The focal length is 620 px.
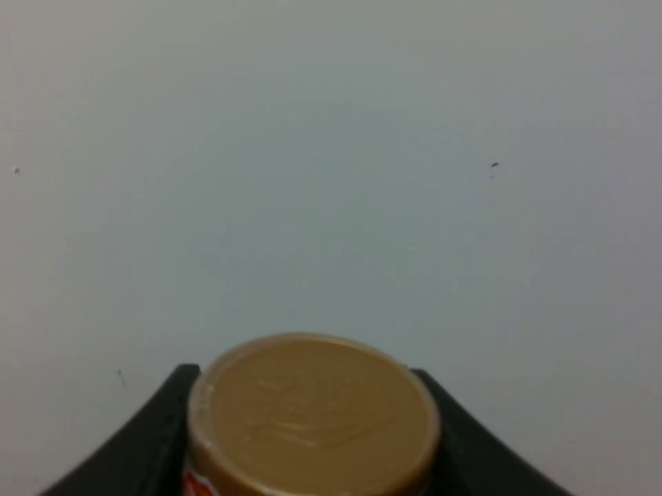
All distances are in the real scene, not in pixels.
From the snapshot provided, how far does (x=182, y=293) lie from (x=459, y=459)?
0.281 metres

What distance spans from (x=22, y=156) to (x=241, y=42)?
0.378 ft

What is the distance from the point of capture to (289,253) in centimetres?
33.6

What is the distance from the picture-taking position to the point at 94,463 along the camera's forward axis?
0.078 m

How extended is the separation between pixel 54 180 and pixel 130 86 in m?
0.060

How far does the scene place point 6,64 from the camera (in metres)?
0.263

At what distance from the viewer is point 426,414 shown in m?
0.095

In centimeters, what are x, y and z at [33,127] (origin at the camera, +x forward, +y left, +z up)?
(27.9, 13.6, 5.6)

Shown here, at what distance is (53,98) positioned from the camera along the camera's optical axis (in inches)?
10.89

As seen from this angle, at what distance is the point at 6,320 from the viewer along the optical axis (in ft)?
1.057

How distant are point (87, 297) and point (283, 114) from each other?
145 millimetres

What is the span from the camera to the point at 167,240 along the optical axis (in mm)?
329

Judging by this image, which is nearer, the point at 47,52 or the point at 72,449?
the point at 47,52

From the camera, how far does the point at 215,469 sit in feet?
0.278

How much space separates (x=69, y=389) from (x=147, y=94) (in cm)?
18.2

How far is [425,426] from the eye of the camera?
0.305 ft

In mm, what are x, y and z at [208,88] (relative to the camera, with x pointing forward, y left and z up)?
(297, 59, 77)

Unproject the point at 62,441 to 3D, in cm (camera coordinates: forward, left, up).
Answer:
(37.1, 16.4, -11.8)

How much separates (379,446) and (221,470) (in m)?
0.022
